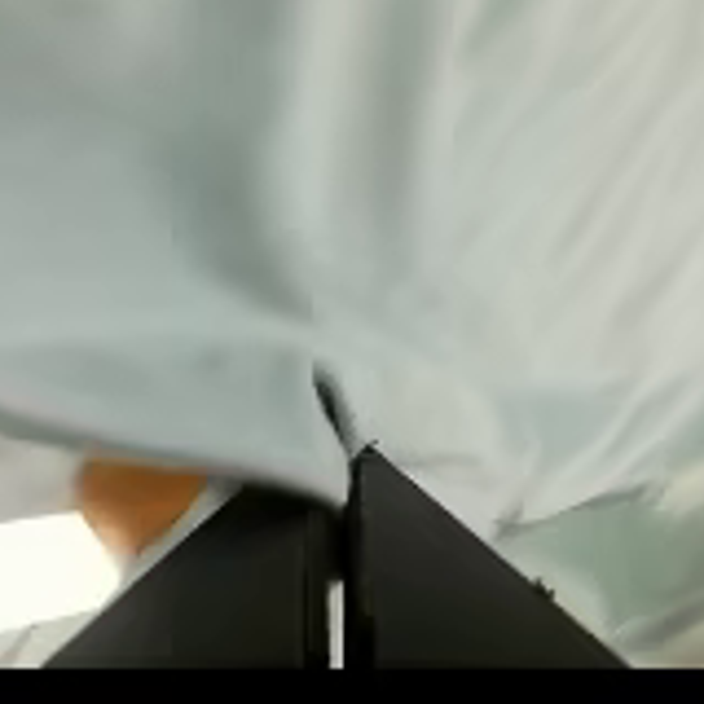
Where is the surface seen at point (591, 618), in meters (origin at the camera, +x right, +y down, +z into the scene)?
(0.106, 0.118, 0.473)

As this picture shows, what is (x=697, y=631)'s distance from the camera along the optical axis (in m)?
0.563

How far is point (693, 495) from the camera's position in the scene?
50.2 centimetres

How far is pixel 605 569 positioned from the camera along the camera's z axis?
46.5 centimetres

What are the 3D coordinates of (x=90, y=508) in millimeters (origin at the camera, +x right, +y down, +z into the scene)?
(-64, 38, 259)

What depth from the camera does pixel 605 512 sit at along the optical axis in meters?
0.448

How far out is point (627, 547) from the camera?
0.473 metres

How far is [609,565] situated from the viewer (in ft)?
1.530

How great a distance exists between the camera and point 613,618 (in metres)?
0.489

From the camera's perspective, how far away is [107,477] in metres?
0.259

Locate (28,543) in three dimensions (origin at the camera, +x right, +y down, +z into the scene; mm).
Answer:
(-76, 45, 251)

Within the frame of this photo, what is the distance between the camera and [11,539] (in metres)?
0.247
